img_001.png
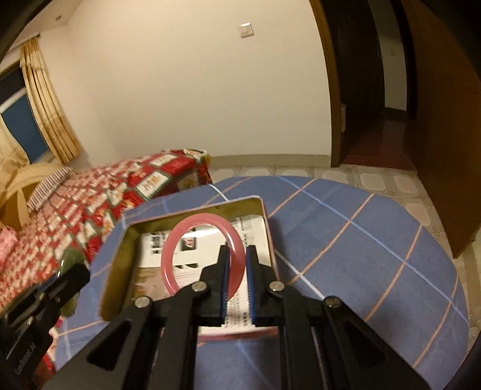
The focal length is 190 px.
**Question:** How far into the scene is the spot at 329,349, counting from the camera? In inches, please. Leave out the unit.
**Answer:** 1.8

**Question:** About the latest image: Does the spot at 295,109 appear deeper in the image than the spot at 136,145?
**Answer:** no

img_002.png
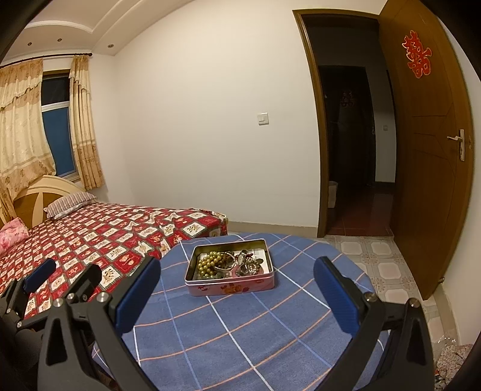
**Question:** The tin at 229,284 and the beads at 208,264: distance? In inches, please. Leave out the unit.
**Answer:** 3.4

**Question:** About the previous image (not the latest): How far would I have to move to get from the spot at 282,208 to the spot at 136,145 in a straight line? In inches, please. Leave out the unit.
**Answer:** 77.3

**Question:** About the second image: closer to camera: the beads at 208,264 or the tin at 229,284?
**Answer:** tin

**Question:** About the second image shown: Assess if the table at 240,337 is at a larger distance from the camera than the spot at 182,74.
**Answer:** no

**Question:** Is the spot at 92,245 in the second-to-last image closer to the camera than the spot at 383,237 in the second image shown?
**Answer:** yes

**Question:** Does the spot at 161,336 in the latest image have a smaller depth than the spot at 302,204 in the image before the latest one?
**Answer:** no

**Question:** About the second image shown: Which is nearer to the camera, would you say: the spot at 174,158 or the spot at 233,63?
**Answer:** spot at 233,63

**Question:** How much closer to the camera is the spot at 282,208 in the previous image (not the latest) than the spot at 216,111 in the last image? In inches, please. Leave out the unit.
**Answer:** 49.3

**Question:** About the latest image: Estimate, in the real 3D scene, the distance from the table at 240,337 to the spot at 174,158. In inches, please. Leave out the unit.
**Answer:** 73.7

